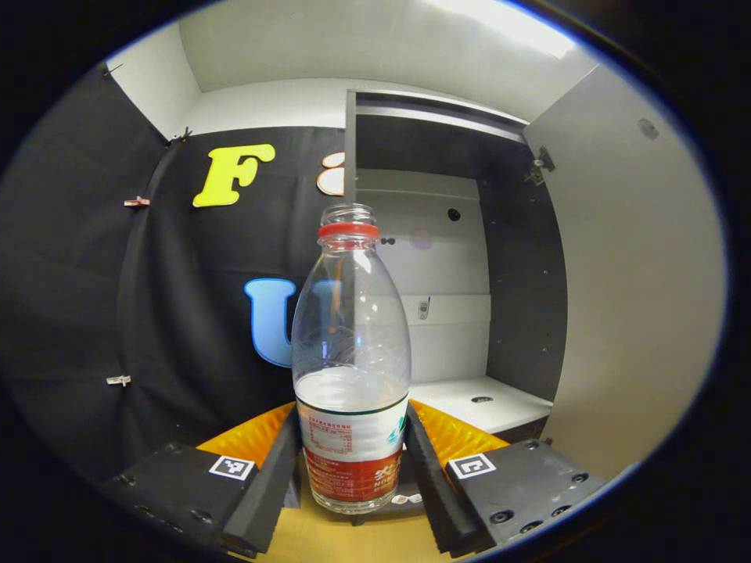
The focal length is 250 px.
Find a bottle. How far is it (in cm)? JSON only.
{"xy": [352, 367], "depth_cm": 10.1}
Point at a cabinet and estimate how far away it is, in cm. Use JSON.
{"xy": [446, 274], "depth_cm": 55.6}
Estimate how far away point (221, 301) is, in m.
0.70
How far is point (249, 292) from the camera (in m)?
0.70
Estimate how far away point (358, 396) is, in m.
0.10
